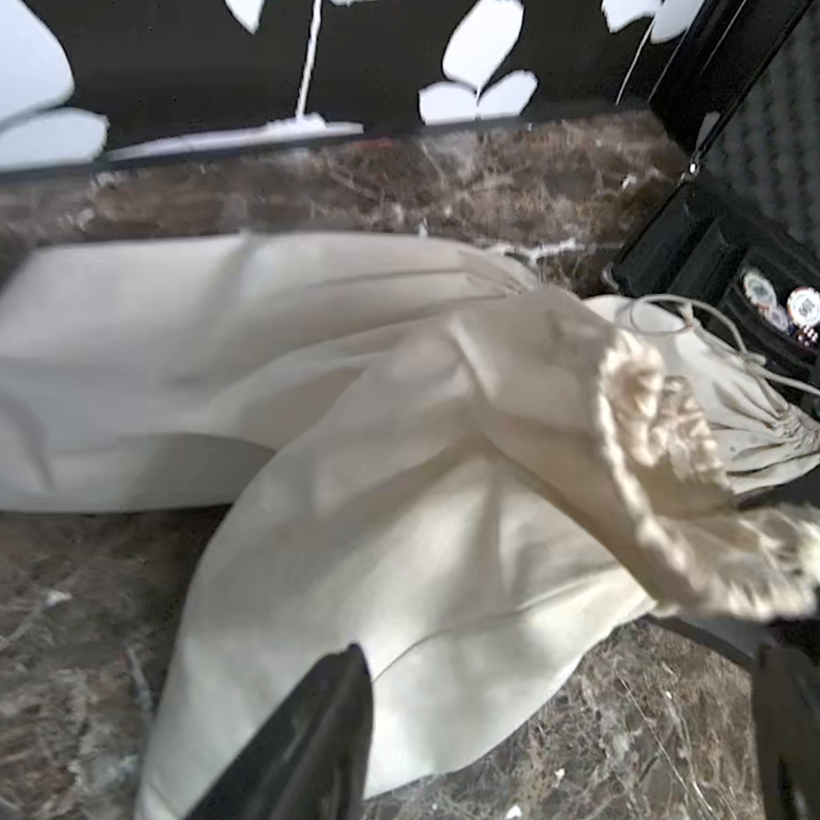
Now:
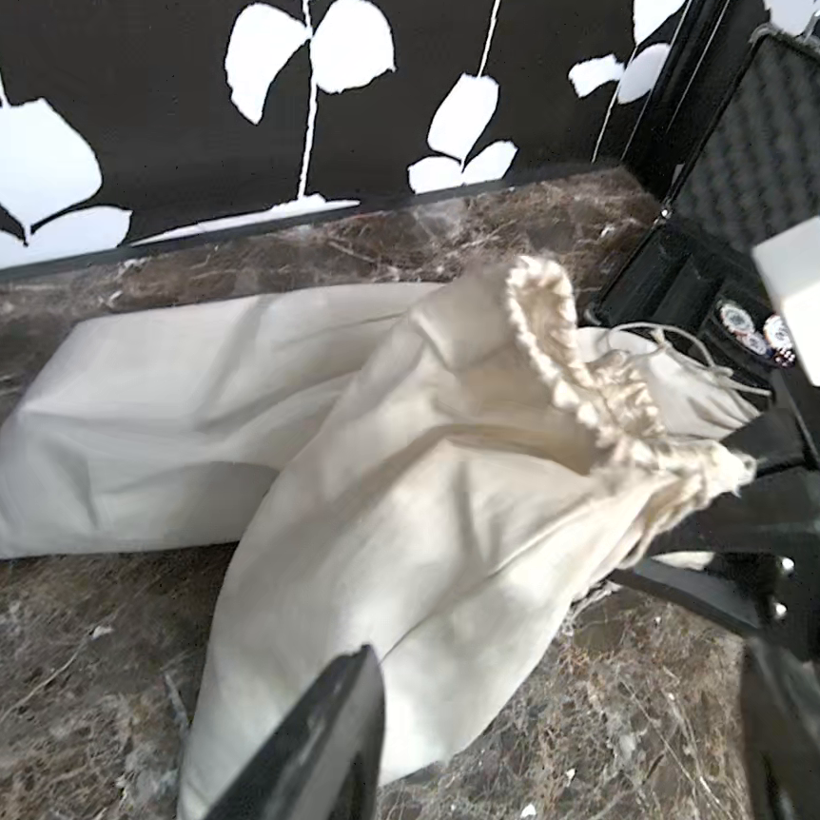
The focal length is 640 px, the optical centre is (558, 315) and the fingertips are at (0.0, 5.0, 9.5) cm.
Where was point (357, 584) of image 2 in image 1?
[360, 607]
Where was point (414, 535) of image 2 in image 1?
[427, 552]
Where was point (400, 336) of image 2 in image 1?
[429, 342]
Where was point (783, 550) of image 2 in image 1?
out of view
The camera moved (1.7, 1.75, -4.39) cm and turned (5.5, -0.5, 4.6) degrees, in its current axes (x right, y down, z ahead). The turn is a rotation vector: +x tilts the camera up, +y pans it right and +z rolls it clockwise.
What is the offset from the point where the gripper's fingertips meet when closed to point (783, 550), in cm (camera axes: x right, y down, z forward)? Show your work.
In image 1: out of view, so can't triangulate
Estimated depth ~ 19.0 cm
Right of the camera ~ 6.7 cm
Down from the camera ~ 6.5 cm
From the fingertips = (right, down, depth) - fingertips = (6.7, 6.5, 19.0) - (0.0, 5.0, 9.5) = (6.7, 1.5, 9.5) cm
Is that point where the fingertips would close? no
